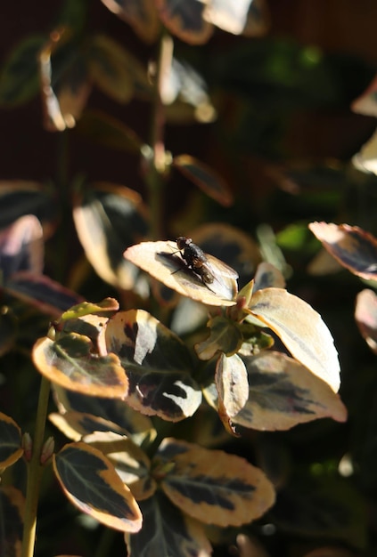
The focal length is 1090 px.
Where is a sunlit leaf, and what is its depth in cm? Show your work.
Location: (213, 484)
Opposite edges: (155, 457), (267, 508)
Size in pixels = √((267 − 155)² + (508 − 457)²) = 123 px
Actual size ≈ 1.5 cm
Distance = focal length × actual size ÷ size in pixels = 1090 × 1.5 ÷ 123 = 13.3 cm
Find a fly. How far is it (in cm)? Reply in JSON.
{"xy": [205, 264], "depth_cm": 12.9}
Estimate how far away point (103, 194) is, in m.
0.19
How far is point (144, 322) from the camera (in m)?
0.13
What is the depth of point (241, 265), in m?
0.17
